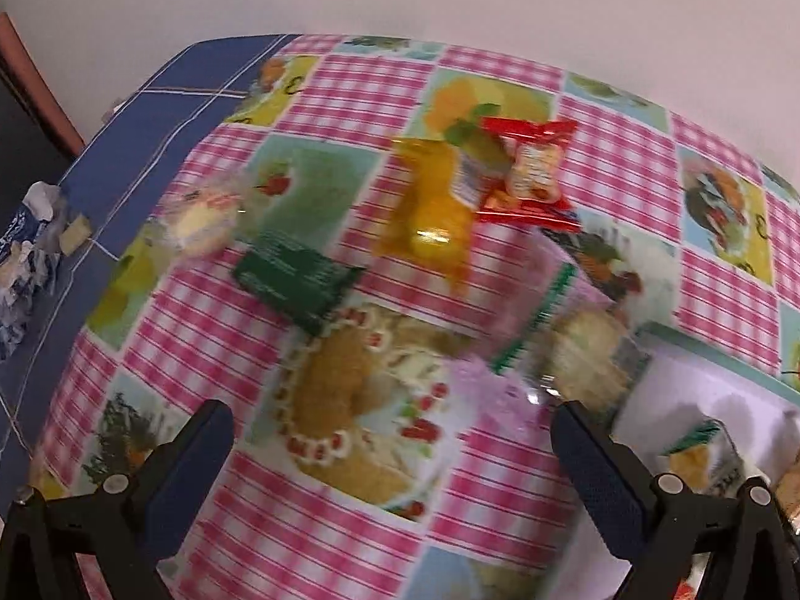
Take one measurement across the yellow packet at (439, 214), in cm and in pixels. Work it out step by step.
Real size ≈ 4.7 cm
Opposite edges: (395, 207), (473, 221)
Size in pixels = √((473 - 395)² + (221 - 207)²) = 79 px
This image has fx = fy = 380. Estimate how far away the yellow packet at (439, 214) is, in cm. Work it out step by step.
Depth = focal length × real size / size in pixels = 380 × 4.7 / 79 = 22.6 cm
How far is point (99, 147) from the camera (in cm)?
37.6
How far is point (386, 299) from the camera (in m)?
0.240
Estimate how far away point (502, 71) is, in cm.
31.4
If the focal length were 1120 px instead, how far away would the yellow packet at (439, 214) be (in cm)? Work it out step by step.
Depth = focal length × real size / size in pixels = 1120 × 4.7 / 79 = 66.6 cm
